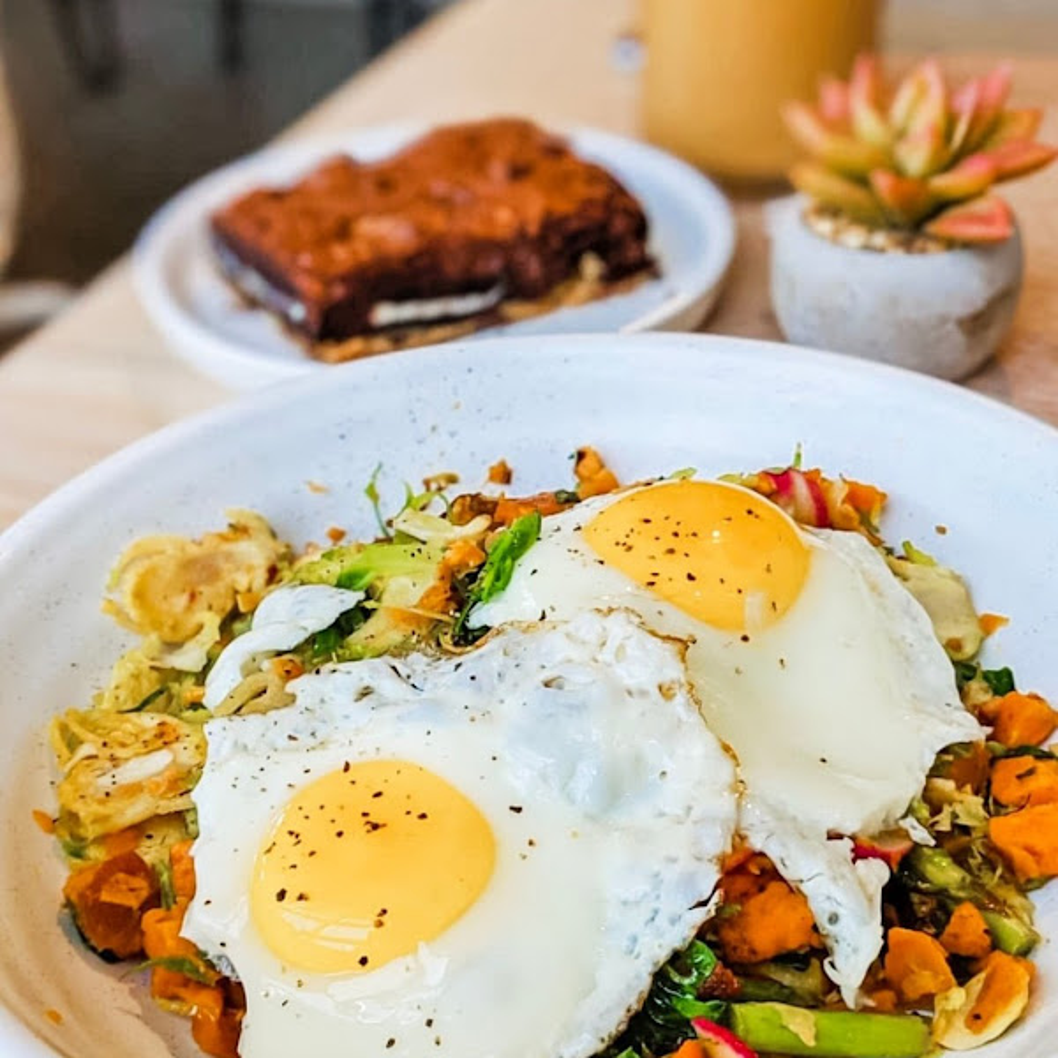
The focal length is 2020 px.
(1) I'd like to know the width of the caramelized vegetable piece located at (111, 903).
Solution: 1.9 cm
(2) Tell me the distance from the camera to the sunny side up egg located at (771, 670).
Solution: 39.8 cm
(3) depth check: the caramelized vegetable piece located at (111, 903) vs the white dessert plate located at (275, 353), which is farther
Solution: the white dessert plate
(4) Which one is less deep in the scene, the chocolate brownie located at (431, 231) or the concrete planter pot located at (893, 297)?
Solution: the concrete planter pot
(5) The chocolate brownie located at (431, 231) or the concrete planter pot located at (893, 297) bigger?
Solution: the chocolate brownie
